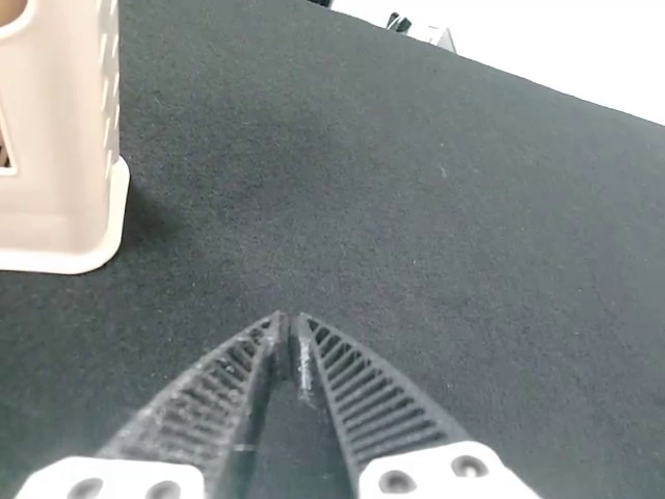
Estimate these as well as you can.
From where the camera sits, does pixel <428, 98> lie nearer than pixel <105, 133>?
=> No.
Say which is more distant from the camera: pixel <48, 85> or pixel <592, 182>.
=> Pixel <592, 182>.
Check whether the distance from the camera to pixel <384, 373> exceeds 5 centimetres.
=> Yes.
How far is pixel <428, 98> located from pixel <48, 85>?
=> 25.6 centimetres.
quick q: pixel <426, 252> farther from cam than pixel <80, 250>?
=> Yes.
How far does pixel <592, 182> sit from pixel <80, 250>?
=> 31.8 centimetres.
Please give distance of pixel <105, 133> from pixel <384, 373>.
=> 11.8 centimetres.
